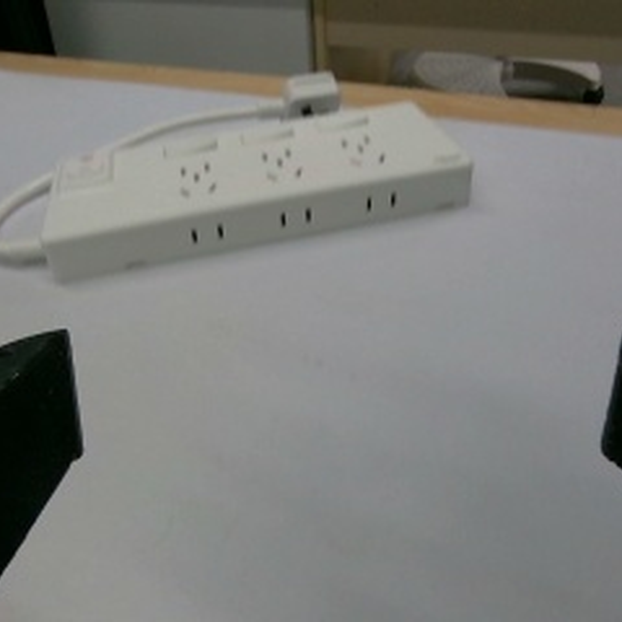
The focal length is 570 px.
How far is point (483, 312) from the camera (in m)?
0.234
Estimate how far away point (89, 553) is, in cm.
16.9
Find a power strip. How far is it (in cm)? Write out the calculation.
Position in the image: (187, 198)
Edge pixels: (46, 223), (455, 145)
Span in pixels = √((455 - 46)² + (223 - 145)²) = 416 px
Real span ≈ 20.9 cm
Distance = focal length × real span / span in pixels = 570 × 20.9 / 416 = 28.6 cm
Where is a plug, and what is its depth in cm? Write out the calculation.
Position in the image: (312, 92)
Edge pixels: (283, 95), (338, 95)
Span in pixels = 338 - 283 = 55 px
Real span ≈ 3.4 cm
Distance = focal length × real span / span in pixels = 570 × 3.4 / 55 = 35.2 cm
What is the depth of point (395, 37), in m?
1.417
